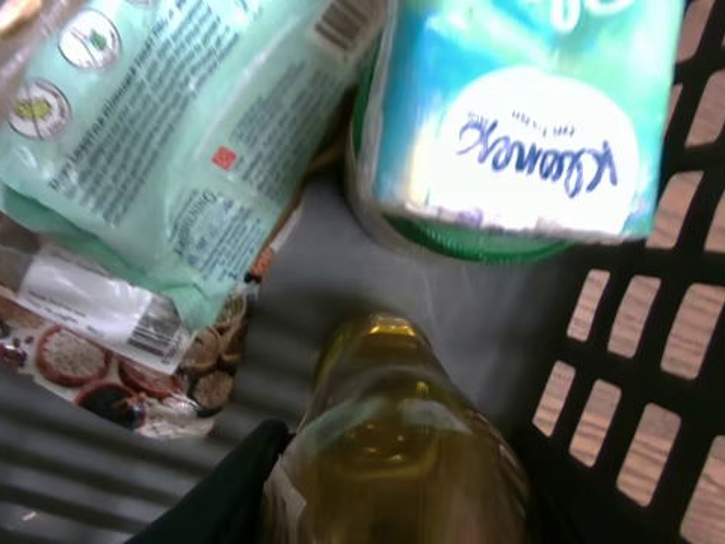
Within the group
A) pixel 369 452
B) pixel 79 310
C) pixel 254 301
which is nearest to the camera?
pixel 369 452

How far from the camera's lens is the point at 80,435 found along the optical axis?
183mm

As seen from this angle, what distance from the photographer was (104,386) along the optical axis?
0.542ft

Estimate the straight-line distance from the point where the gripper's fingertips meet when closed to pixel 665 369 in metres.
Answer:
0.09

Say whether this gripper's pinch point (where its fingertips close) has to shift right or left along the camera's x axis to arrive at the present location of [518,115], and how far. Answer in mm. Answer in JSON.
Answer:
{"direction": "right", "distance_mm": 21}

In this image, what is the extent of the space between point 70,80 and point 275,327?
10.3cm

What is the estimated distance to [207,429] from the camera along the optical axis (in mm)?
182

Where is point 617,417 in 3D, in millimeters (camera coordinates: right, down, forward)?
(78, 44, 144)

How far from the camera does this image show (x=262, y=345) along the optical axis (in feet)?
0.61

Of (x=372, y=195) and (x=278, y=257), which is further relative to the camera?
(x=278, y=257)

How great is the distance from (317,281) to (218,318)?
0.04m

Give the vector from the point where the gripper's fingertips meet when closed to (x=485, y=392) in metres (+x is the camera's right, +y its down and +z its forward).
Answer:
(0.045, 0.015, 0.102)

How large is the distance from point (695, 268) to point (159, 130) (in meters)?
0.15

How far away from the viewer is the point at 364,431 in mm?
73

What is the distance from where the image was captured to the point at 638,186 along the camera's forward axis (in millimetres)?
83

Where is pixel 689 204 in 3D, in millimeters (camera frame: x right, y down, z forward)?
(102, -21, 145)

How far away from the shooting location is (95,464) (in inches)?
7.27

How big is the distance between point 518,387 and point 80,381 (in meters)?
0.16

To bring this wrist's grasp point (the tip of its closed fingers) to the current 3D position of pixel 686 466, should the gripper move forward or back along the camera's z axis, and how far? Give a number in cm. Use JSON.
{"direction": "forward", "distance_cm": 2.2}

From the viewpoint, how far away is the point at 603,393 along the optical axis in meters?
0.15

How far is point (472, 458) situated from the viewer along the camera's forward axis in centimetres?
7.2

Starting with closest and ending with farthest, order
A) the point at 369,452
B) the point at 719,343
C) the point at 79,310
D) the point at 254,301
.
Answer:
the point at 369,452 → the point at 719,343 → the point at 79,310 → the point at 254,301

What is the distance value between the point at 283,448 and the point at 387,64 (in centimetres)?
7.1

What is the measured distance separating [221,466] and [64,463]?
5.70 inches

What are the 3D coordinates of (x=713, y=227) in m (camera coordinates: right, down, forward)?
(0.101, -0.013, 0.134)

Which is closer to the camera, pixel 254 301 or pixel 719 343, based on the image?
pixel 719 343

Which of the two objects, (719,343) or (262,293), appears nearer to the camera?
(719,343)
